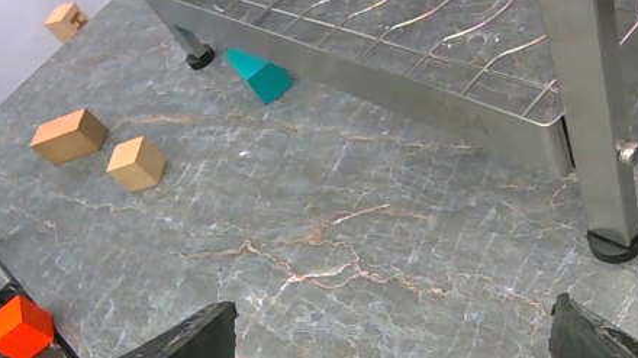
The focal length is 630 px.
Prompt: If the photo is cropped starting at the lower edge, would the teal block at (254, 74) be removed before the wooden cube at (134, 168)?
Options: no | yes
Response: no

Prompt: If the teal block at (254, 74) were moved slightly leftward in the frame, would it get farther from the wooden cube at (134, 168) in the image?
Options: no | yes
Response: no

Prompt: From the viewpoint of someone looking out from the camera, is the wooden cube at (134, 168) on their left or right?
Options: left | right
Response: left

